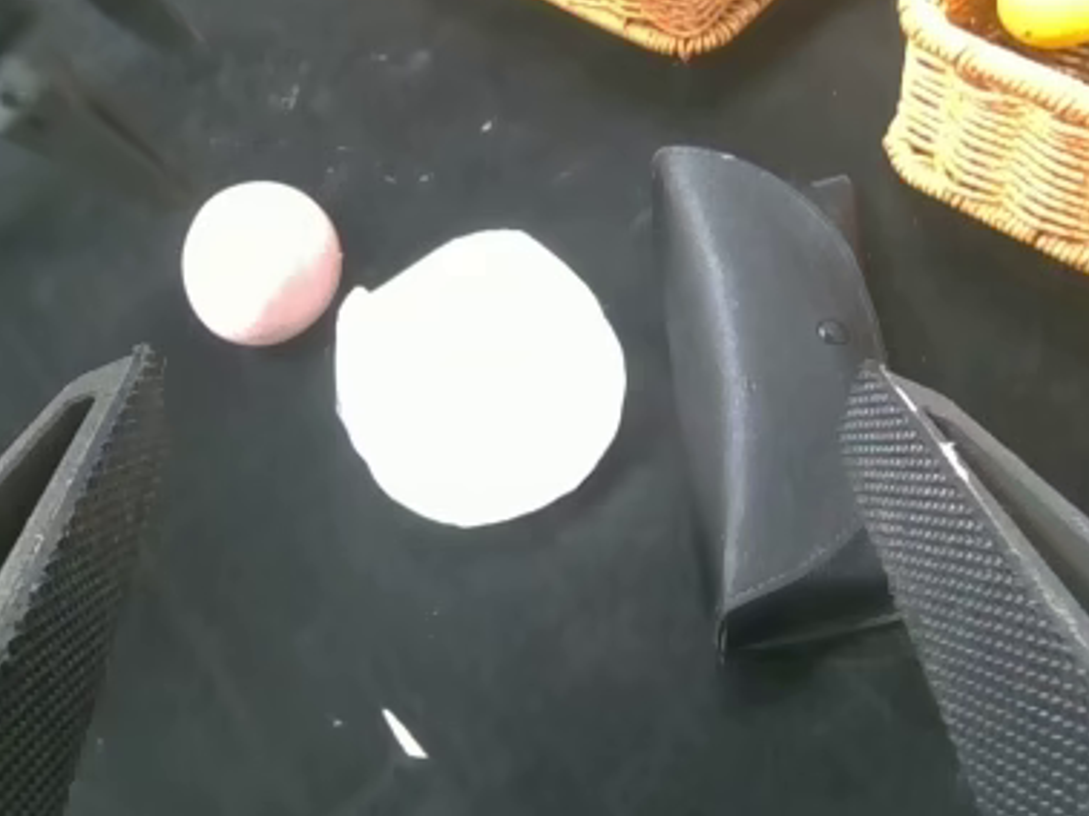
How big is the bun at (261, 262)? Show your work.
Actual size ≈ 6.8 cm
Opposite edges: (261, 182), (261, 346)
Apparent size = 346 − 182 = 164 px
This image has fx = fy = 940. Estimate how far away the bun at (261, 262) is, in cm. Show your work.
Depth = focal length × actual size / apparent size = 940 × 6.8 / 164 = 39.0 cm
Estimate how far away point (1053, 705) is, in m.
0.09
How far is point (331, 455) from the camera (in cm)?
37.1
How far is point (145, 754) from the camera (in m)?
0.34
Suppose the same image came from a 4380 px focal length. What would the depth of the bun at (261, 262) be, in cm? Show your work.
Depth = focal length × actual size / apparent size = 4380 × 6.8 / 164 = 181.6 cm
